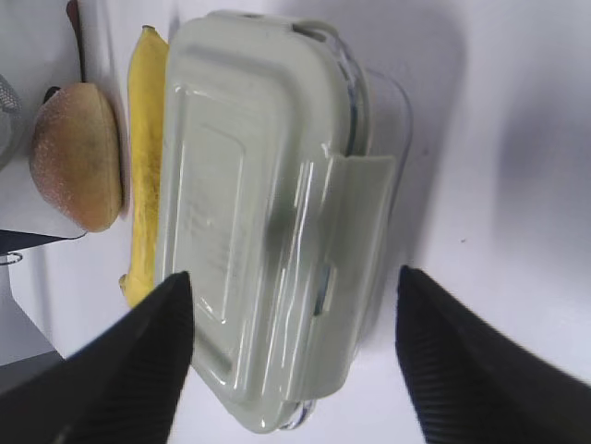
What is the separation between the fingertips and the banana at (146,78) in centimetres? 18.6 centimeters.
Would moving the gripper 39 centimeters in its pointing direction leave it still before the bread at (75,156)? No.
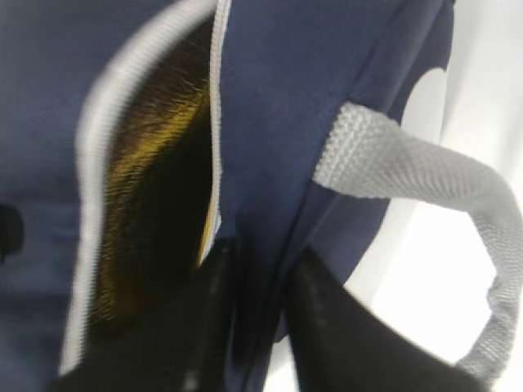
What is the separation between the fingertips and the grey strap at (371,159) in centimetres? 5.0 centimeters.
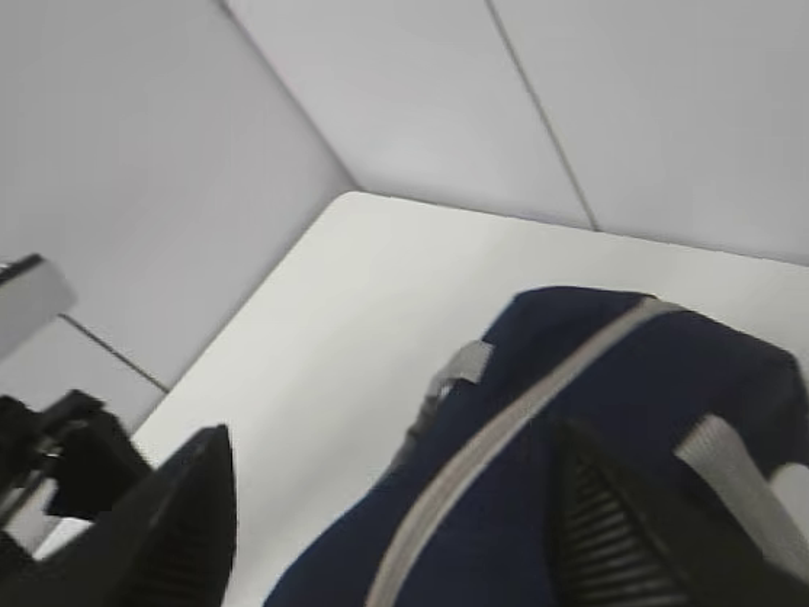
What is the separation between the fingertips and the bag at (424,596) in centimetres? 15.0 centimeters.
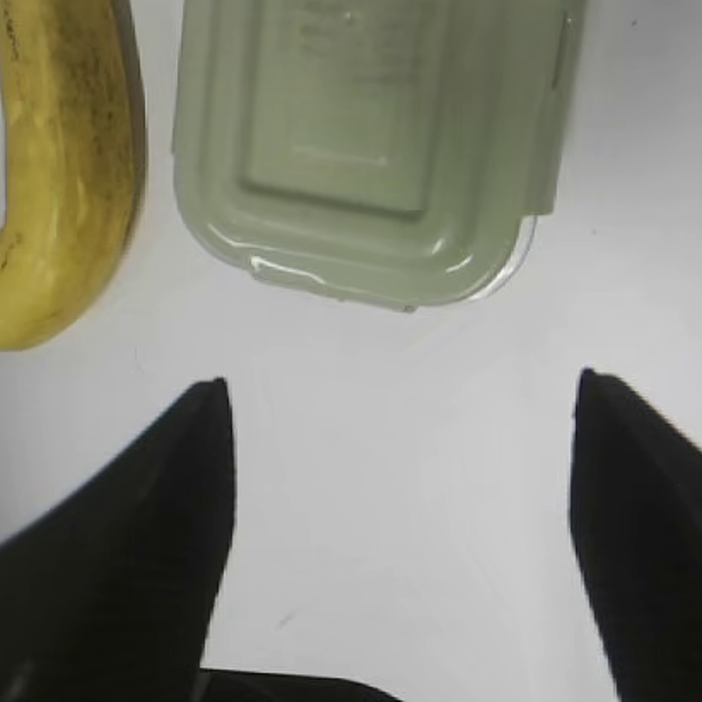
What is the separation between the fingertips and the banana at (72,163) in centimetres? 19.0 centimeters.
